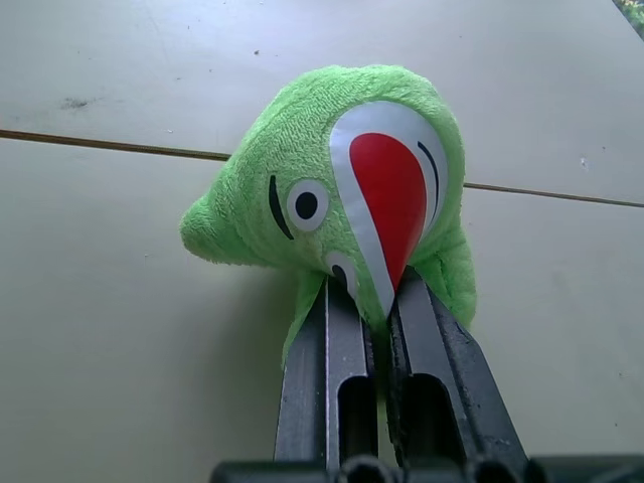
Please tell me the depth of the green plush toy at <341, 186> as seen from the camera.
(A) 78 millimeters
(B) 38 millimeters
(C) 26 millimeters
(D) 54 millimeters
-> A
Measure the green plush toy at <341, 186> to the surface at <36, 263>, straight line.
(A) 89 millimeters
(B) 191 millimeters
(C) 131 millimeters
(D) 61 millimeters
-> A
Does the surface at <135, 140> lie beyond 200 millimeters of the camera?
(A) Yes
(B) No
-> B
What distance is there between the surface at <219, 368> and the surface at <365, 289>?
(A) 15 millimeters
(B) 55 millimeters
(C) 23 millimeters
(D) 35 millimeters
-> B
